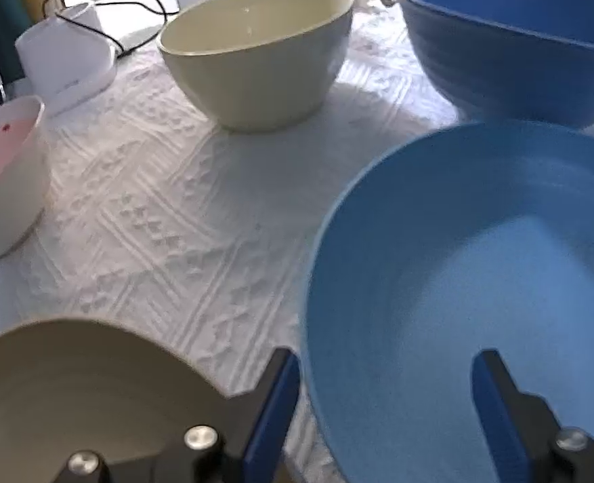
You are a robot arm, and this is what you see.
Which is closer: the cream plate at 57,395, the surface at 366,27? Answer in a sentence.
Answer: It's the cream plate at 57,395.
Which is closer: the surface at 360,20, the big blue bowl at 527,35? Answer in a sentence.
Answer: It's the big blue bowl at 527,35.
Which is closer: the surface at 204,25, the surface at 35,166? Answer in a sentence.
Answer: It's the surface at 35,166.
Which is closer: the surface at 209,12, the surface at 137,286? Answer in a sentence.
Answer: It's the surface at 137,286.
